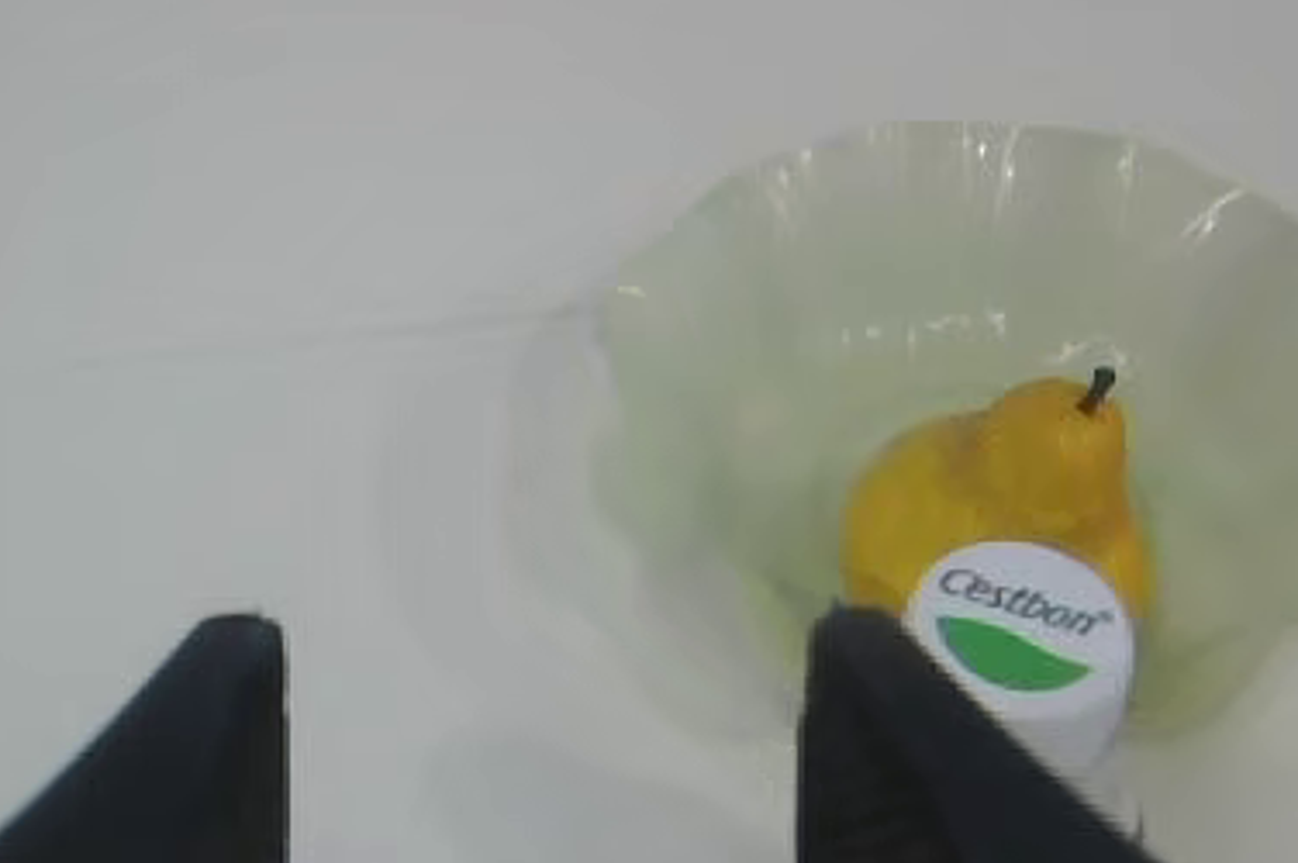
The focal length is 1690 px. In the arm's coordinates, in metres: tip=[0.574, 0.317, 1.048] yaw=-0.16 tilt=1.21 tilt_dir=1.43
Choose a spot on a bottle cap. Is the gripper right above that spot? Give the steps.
Bottle cap: pixel (1027, 640)
Spot straight below the gripper: below the image
Error right in the image ≈ 0.069 m
Error up in the image ≈ 0.082 m
Image right, in the arm's axes = (cos(yaw), sin(yaw)) = (cos(-0.16), sin(-0.16)) = (0.987, -0.159)
Image up, in the arm's axes = (-sin(yaw), cos(yaw)) = (0.159, 0.987)
Move = error right × image right + error up × image up = 0.069 × (0.987, -0.159) + 0.082 × (0.159, 0.987) = (0.081, 0.070) m
New position = tip + move = (0.574, 0.317) + (0.081, 0.070) = (0.655, 0.387) m
Distance to move = √(0.081² + 0.070²) = 0.107 m
Lined up (within 0.02 m)? 0.107 ≥ 0.02, so no
